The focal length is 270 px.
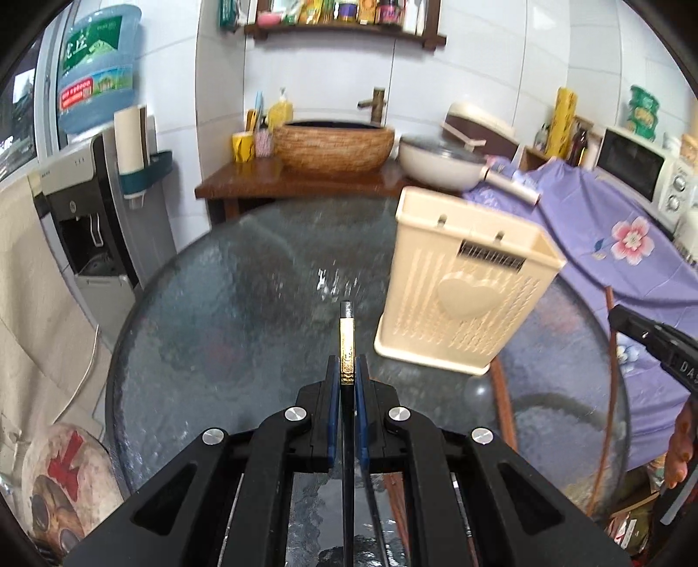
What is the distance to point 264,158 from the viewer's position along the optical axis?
88.0cm

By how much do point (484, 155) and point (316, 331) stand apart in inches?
34.54

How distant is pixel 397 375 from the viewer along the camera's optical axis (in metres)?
0.263

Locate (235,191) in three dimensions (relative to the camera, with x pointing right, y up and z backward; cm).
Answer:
(-31.8, 28.6, -66.8)

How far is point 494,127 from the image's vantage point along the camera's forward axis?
0.724 meters

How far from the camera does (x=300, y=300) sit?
1.104ft

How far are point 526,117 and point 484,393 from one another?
1.312 metres

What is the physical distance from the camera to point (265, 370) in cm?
25.5

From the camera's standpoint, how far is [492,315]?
8.31 inches

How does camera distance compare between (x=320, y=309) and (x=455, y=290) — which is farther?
(x=320, y=309)

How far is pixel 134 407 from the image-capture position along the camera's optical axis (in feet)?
0.635

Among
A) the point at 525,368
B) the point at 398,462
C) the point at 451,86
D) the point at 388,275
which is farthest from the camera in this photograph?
the point at 451,86

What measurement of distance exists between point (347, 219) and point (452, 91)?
87.9 centimetres

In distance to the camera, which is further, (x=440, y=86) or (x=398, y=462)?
(x=440, y=86)

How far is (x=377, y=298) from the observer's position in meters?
0.351

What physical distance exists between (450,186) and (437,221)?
1.859 feet

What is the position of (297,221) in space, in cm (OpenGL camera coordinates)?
(-10.0, 13.9, -50.1)

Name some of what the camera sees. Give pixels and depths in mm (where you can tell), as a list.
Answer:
- round glass tabletop (244, 279)
- gold band (347, 343)
- cream utensil holder (466, 292): 202 mm
